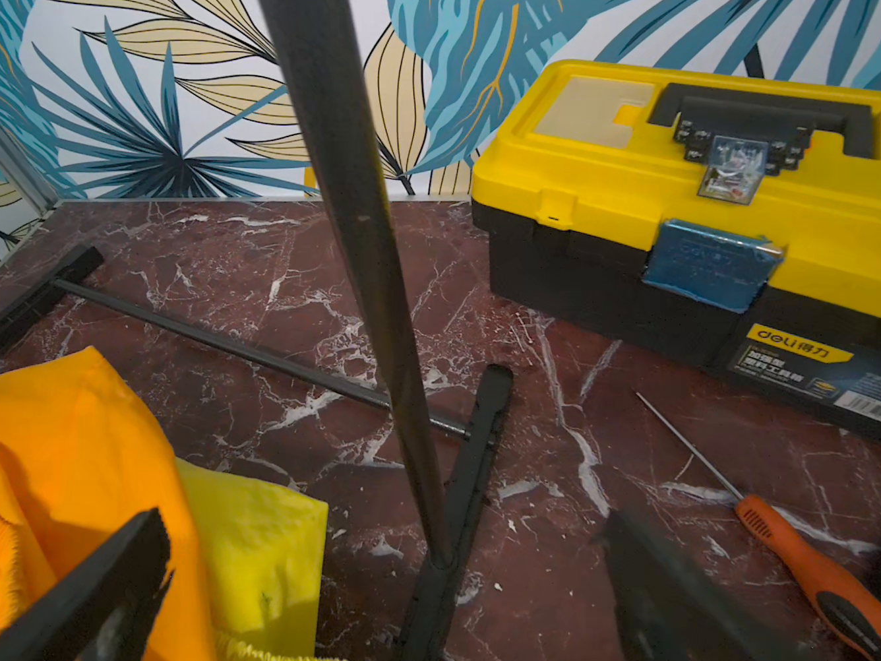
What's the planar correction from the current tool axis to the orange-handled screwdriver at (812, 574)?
26.8 cm to the right, then 18.9 cm down
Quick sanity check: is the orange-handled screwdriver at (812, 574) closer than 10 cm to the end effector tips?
no
